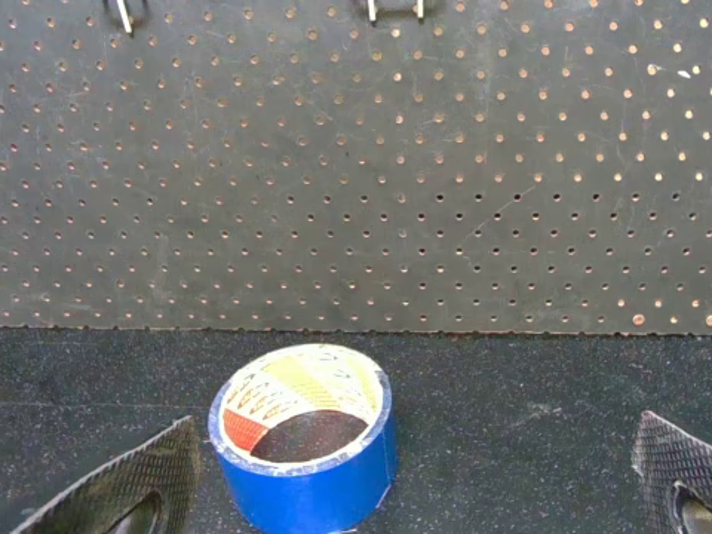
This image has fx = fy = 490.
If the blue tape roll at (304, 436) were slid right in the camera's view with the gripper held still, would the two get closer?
yes

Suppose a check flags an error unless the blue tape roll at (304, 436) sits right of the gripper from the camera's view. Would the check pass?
no

